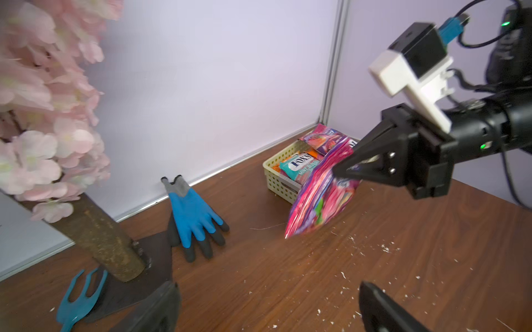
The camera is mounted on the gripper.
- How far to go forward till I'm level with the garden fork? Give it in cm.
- 13.4 cm.
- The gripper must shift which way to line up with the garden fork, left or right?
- Left.
